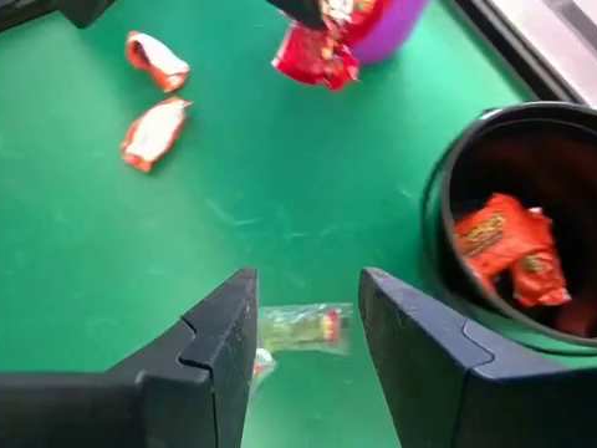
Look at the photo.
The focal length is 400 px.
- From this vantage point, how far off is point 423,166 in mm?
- 371 millimetres.
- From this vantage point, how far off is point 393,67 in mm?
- 408 millimetres.
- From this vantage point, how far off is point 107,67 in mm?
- 410 millimetres.
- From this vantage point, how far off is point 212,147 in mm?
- 378 millimetres.
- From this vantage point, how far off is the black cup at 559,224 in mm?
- 325 millimetres.
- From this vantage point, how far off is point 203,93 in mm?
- 399 millimetres.
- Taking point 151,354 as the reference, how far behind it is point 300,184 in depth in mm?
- 303 millimetres.
